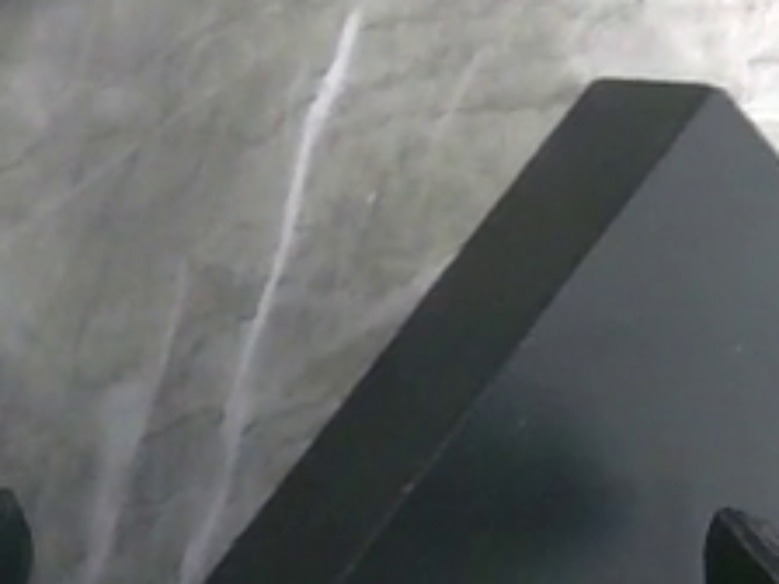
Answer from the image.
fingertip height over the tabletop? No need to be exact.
20 mm
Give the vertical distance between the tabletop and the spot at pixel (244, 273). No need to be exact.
0 mm
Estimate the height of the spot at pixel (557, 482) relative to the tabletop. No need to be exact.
25 mm
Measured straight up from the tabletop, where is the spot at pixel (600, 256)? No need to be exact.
25 mm
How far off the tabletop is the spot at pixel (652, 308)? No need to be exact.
25 mm
